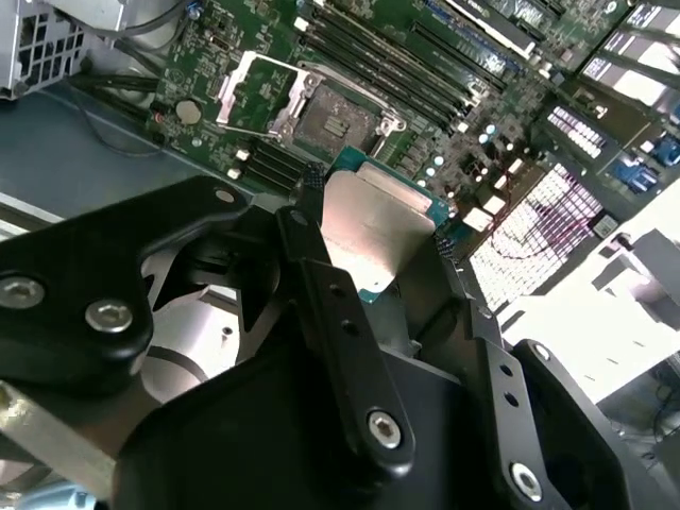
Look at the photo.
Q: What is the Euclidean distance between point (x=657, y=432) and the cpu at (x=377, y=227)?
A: 2611 mm
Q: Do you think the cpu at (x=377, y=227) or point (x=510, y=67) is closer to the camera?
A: The cpu at (x=377, y=227)
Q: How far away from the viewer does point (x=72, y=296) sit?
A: 63 mm
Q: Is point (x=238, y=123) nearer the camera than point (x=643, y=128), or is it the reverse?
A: Point (x=643, y=128)
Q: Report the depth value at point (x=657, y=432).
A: 2047 mm
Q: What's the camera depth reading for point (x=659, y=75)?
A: 255 mm
